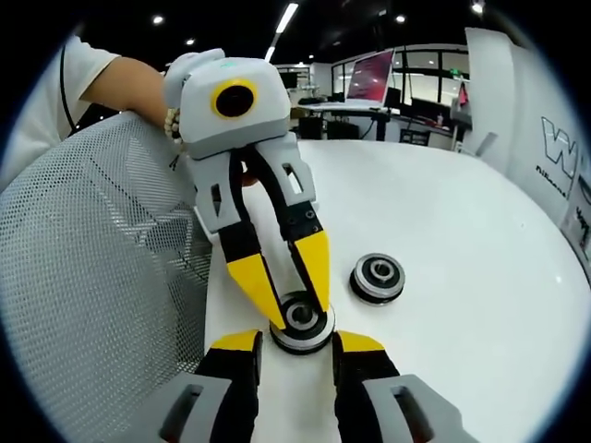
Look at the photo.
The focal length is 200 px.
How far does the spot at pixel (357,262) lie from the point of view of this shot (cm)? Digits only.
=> 14.2
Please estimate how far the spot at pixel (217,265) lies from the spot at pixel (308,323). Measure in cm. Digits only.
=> 10.4
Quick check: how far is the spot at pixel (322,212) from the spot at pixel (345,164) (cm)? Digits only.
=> 16.1
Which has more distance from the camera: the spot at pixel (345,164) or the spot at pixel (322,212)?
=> spot at pixel (345,164)
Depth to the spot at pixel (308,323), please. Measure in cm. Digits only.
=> 10.8
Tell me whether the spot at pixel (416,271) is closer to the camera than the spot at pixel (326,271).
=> No.
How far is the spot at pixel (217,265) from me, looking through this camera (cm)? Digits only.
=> 16.8
